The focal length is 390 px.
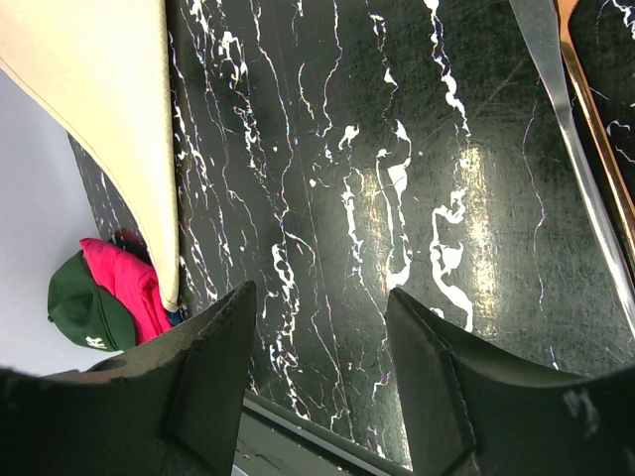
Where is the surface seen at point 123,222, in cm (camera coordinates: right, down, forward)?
(-32.5, -3.2, 63.4)

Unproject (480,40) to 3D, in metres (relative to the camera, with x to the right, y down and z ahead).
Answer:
(0.082, -0.105, 0.199)

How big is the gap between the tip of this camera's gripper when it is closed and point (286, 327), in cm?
26.2

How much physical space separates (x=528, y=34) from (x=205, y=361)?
20.3 cm

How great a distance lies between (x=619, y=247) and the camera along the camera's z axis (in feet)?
0.60

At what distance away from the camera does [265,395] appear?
475 mm

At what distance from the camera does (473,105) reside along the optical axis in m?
0.21

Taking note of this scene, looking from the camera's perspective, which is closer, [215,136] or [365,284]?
[365,284]

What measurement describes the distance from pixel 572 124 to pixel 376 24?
0.417 ft

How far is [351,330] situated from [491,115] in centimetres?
20.2

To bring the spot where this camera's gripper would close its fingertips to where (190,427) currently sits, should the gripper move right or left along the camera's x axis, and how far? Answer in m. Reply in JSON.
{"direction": "left", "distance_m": 0.025}

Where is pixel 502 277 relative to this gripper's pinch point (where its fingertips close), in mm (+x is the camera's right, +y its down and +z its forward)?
(109, 1, 80)

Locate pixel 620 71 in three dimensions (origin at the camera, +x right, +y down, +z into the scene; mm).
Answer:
(129, -74, 166)

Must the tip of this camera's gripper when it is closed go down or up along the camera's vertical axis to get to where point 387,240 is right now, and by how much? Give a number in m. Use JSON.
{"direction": "up", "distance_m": 0.021}

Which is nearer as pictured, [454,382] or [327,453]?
[454,382]

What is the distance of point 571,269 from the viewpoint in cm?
20.2

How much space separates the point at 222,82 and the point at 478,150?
0.24m

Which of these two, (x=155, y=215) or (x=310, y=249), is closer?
(x=310, y=249)

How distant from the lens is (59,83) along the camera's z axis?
519 millimetres

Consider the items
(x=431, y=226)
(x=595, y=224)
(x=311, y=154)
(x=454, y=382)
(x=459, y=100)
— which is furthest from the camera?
(x=311, y=154)

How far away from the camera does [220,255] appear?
17.57 inches

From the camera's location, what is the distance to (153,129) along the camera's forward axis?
0.46 meters

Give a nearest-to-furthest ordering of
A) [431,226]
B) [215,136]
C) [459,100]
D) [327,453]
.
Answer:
[459,100] → [431,226] → [215,136] → [327,453]

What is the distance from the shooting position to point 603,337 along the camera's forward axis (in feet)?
0.66

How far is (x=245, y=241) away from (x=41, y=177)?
1.846 ft

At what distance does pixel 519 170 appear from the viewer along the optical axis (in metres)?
0.20

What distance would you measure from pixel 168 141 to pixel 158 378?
0.43m
